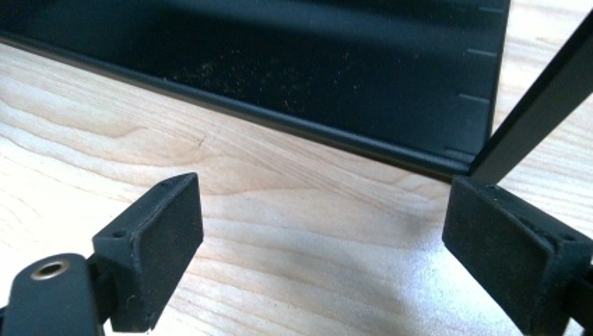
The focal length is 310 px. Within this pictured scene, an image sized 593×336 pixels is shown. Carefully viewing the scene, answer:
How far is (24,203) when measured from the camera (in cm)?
15.9

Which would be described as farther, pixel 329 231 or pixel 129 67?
pixel 129 67

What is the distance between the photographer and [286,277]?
0.134 meters

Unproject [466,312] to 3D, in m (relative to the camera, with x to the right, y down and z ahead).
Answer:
(0.069, 0.059, 0.122)

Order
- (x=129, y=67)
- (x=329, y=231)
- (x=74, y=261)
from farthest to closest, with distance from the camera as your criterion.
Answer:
(x=129, y=67) → (x=329, y=231) → (x=74, y=261)

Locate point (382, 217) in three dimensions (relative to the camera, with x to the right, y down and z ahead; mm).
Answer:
(41, 24, 145)

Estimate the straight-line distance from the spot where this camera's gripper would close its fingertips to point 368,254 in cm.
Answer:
4.7

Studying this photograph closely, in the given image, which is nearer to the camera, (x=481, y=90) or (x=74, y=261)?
(x=74, y=261)

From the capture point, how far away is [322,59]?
7.39 inches

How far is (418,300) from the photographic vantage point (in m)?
0.125

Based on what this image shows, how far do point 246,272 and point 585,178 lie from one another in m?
0.172

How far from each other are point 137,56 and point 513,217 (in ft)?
0.726

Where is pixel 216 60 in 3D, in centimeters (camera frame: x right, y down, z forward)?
(-5.1, -6.8, 19.4)

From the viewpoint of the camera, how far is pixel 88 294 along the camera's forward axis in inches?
2.08

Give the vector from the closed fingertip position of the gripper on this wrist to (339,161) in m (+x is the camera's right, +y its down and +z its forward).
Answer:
(0.014, -0.010, 0.051)

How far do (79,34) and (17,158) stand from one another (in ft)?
0.326

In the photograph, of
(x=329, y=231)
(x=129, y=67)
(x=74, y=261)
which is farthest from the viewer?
(x=129, y=67)

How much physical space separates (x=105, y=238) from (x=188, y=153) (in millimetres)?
114

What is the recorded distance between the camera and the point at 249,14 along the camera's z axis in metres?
0.211

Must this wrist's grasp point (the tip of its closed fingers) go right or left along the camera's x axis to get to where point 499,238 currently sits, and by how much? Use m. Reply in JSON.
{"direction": "right", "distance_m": 0.040}

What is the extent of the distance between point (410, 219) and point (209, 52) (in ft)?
0.520

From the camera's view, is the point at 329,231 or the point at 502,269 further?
the point at 329,231

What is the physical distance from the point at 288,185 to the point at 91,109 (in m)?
0.140

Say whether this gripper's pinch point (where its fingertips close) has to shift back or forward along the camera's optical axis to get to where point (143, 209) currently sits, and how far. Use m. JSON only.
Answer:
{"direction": "back", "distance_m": 0.040}

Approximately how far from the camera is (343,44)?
19.2cm

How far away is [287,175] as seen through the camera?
161 millimetres

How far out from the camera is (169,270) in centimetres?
7.6
